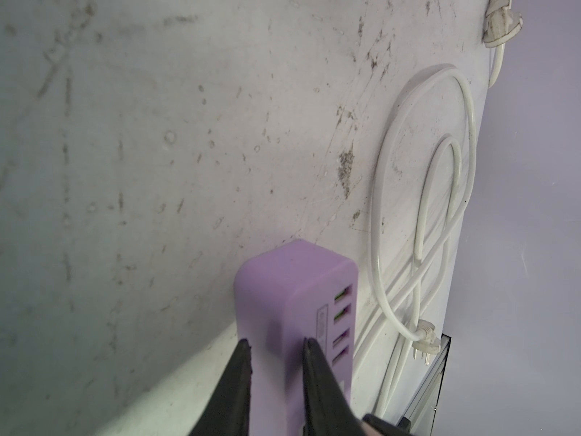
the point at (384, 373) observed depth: 271 mm
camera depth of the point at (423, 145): 230 mm
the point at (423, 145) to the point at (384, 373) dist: 223 mm
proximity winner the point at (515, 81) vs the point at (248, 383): the point at (248, 383)
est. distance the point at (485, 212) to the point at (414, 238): 279 mm
